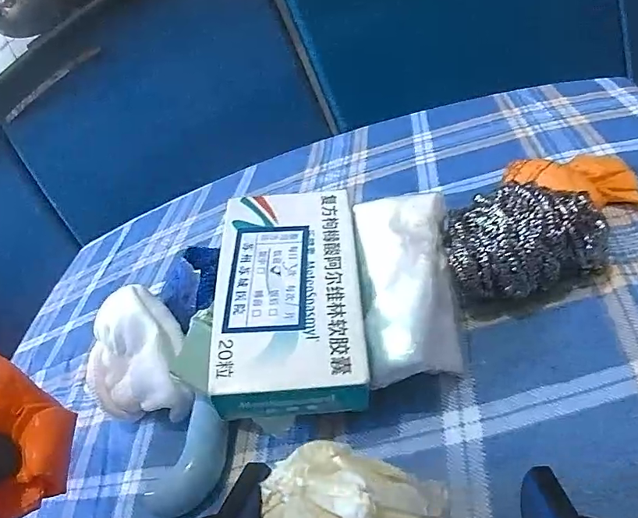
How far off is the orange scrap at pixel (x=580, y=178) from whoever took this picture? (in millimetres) Looks like 186 mm.
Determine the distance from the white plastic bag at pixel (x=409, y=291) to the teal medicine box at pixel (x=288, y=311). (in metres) They're about 0.040 m apart.
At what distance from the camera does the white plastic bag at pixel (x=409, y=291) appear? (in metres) Around 0.154 m.
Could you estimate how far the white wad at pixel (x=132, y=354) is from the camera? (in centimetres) It's roughly 20.8 cm from the lens.
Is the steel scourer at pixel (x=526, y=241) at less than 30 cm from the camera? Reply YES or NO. YES.
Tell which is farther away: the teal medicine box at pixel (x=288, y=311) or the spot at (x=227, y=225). The spot at (x=227, y=225) is more distant.
